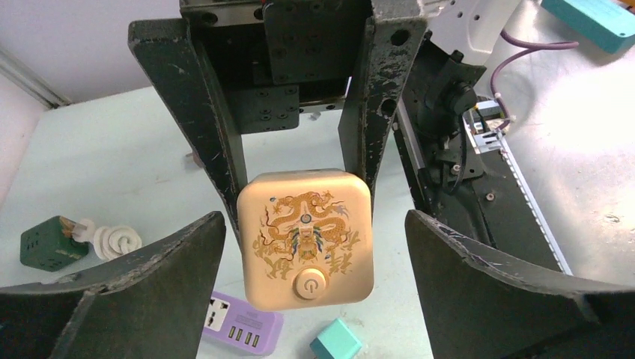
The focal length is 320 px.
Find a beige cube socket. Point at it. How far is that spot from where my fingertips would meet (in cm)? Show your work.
Where the fingertips would meet: pixel (314, 218), depth ≈ 14.9 cm
Beige cube socket: pixel (305, 221), depth ≈ 13.4 cm
Ahead = object depth − fingertip depth = 13.4 − 14.9 = -1.5 cm
Right of the fingertips ≈ -0.4 cm
Down from the fingertips ≈ -0.1 cm
Distance = √(ahead² + right² + down²) = √((-1.5)² + (-0.4)² + (-0.1)²) = 1.6 cm
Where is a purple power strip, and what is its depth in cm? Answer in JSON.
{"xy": [245, 327], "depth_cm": 37.1}
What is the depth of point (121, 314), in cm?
7.0
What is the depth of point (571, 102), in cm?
47.3
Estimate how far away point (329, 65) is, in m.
0.15
